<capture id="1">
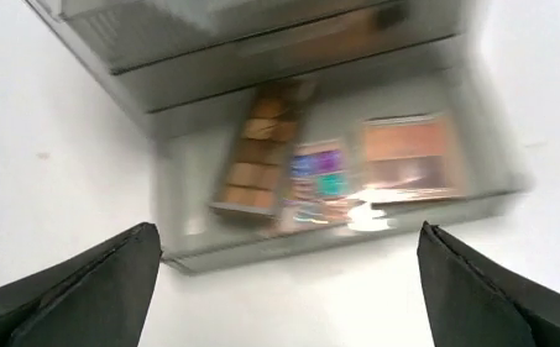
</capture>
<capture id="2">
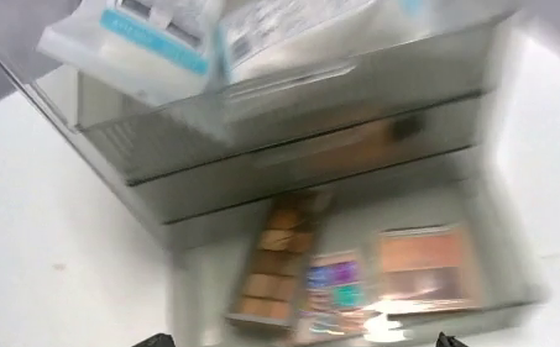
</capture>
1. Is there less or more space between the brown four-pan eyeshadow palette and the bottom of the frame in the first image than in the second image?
more
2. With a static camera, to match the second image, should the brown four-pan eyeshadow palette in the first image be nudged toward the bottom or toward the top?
toward the bottom
